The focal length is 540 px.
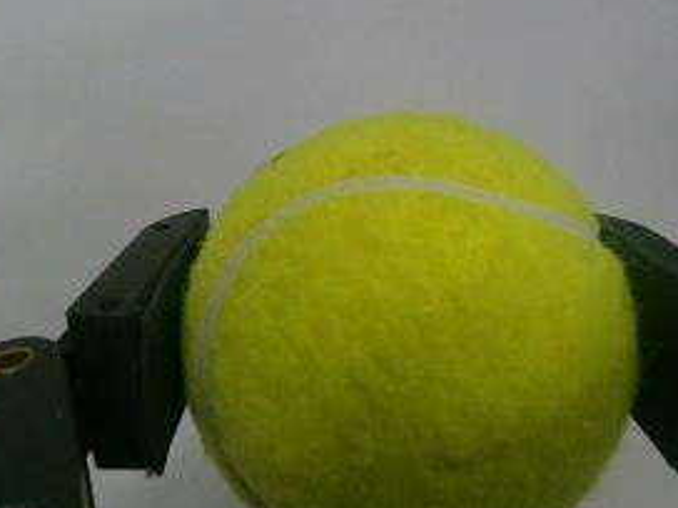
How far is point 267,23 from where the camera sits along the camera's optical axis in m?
0.247

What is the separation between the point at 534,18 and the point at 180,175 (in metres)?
0.200

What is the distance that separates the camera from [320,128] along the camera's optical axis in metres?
0.235

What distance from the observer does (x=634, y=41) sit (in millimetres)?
287

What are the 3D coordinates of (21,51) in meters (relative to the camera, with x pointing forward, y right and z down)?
(0.221, -0.133, -0.085)

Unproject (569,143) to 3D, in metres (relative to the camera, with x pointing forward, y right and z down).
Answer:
(0.257, 0.110, -0.053)

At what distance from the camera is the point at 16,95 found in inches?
8.44

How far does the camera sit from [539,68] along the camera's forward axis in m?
0.269

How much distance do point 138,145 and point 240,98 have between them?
0.048m

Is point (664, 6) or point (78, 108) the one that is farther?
point (664, 6)

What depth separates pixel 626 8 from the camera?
29.4cm

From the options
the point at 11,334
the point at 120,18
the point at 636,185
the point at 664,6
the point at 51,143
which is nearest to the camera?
the point at 11,334

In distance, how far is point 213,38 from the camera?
23.9cm

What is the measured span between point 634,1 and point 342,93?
185 millimetres

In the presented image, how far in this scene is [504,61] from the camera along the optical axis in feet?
0.873

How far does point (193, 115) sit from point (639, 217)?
0.206 m

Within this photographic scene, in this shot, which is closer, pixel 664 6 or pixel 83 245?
pixel 83 245
